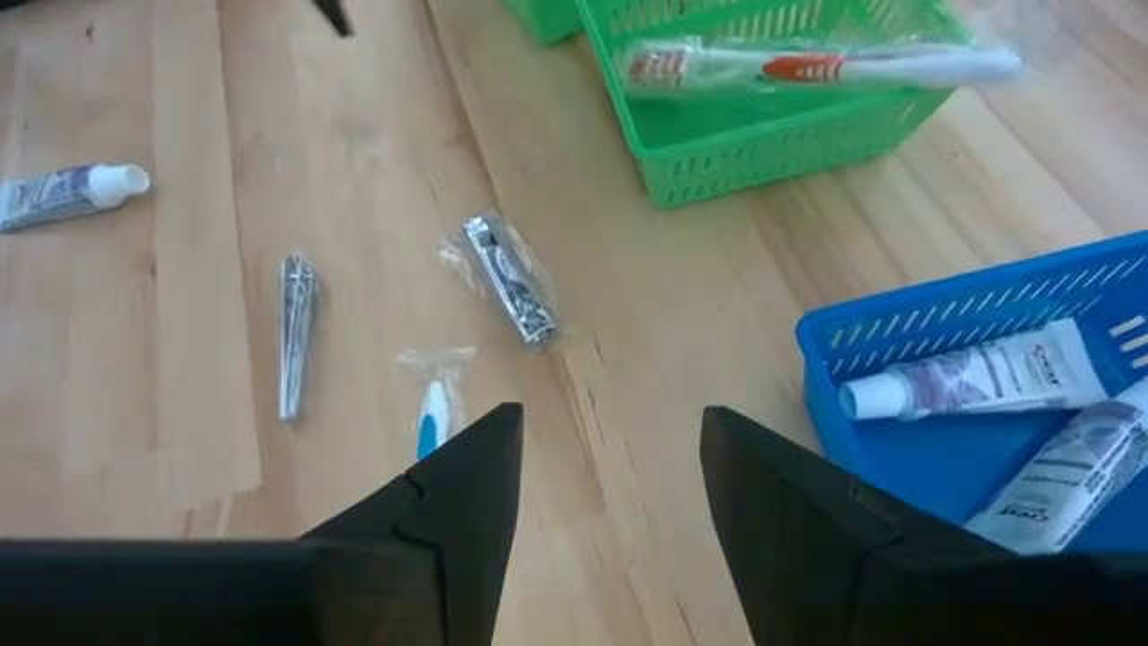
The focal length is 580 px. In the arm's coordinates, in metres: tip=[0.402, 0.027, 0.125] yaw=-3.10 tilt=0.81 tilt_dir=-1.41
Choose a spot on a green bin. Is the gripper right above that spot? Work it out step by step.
Green bin: at (754, 146)
Going straight down, the gripper lands at: (638, 519)
Offset right in the picture ≈ 0.057 m
Offset up in the picture ≈ 0.143 m
Picture right, in the arm's axes = (cos(yaw), sin(yaw)) = (cos(-3.10), sin(-3.10)) = (-0.999, -0.042)
Picture up, in the arm's axes = (-sin(yaw), cos(yaw)) = (0.042, -0.999)
Move = offset right × picture right + offset up × picture up = 0.057 × (-0.999, -0.042) + 0.143 × (0.042, -0.999) = (-0.051, -0.145) m
New position = tip + move = (0.402, 0.027) + (-0.051, -0.145) = (0.351, -0.118) m
Distance to move = √((-0.051)² + (-0.145)²) = 0.154 m
Lined up (within 0.02 m)? 0.154 ≥ 0.02, so no
